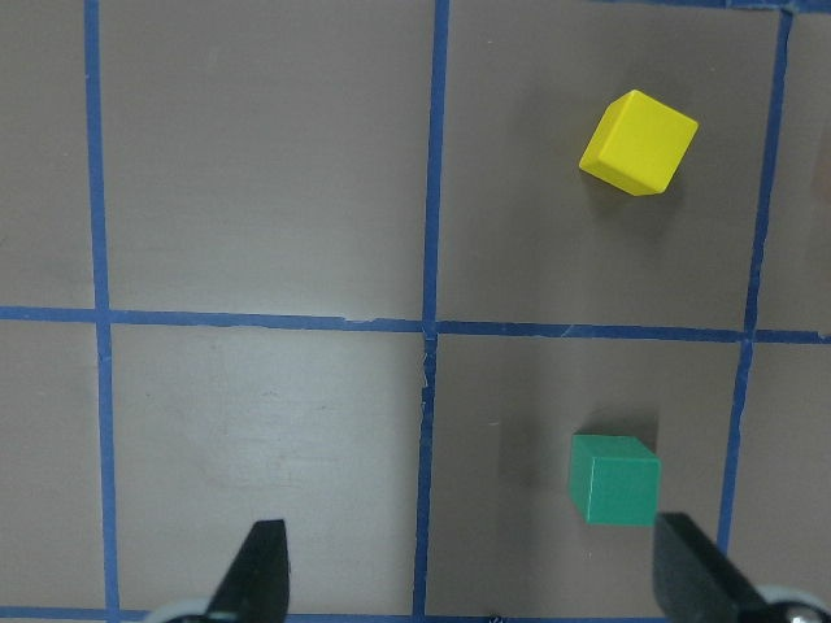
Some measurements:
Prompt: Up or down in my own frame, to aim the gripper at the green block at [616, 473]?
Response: down

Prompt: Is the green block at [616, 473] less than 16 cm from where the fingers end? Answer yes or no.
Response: no

